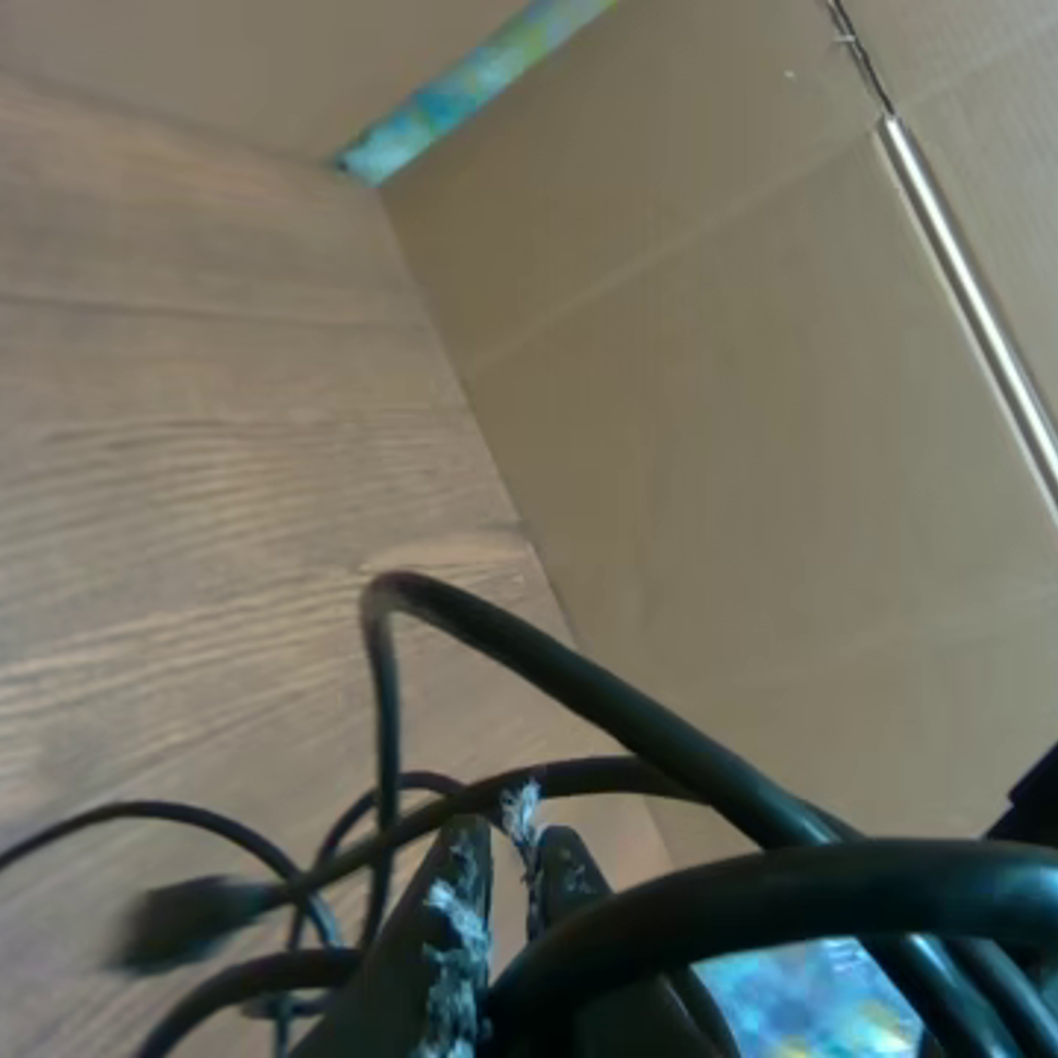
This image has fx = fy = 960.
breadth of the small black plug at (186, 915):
40 mm
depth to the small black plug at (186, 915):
489 mm
